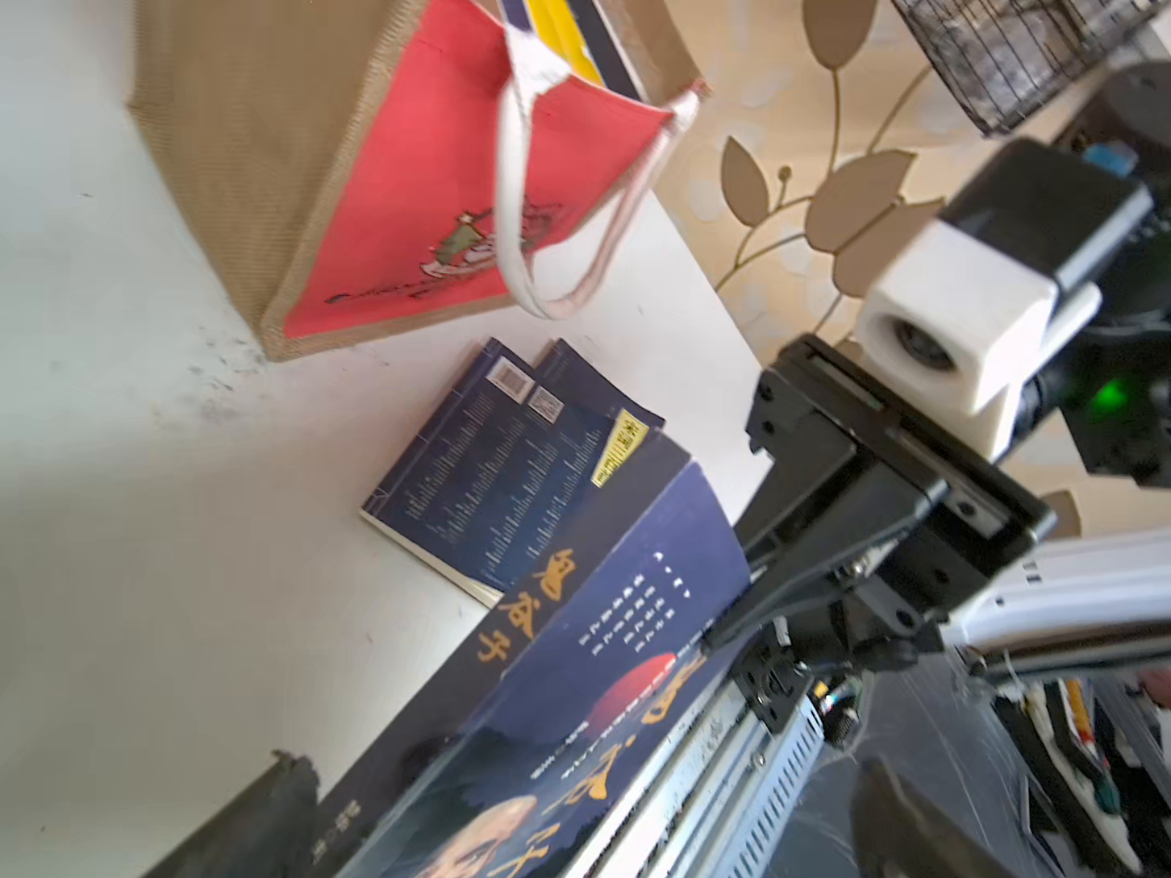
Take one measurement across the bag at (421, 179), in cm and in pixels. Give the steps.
Actual size ≈ 32.0 cm
Endpoints: (165, 179), (653, 179)
Size in pixels = 653 − 165 = 488 px
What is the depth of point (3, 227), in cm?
30.3
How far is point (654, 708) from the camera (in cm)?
17.4
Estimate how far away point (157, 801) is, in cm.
25.2
